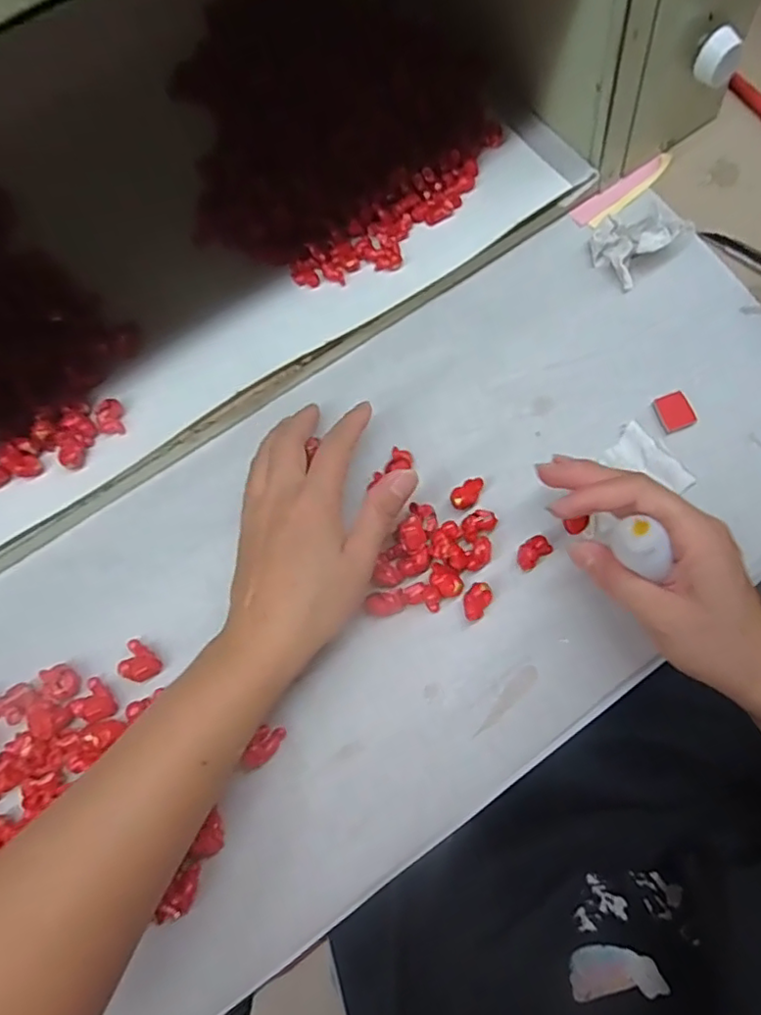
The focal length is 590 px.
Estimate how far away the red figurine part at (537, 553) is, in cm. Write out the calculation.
Endpoints: (518, 565), (548, 539)
True size ≈ 2.2 cm
Apparent size = √((548 − 518)² + (565 − 539)²) = 40 px
Distance = focal length × true size / apparent size = 590 × 2.2 / 40 = 32.5 cm
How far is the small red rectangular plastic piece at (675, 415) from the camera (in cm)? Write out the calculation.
Endpoints: (667, 393), (682, 430)
True size ≈ 2.4 cm
Apparent size = √((682 − 667)² + (430 − 393)²) = 40 px
Distance = focal length × true size / apparent size = 590 × 2.4 / 40 = 35.4 cm
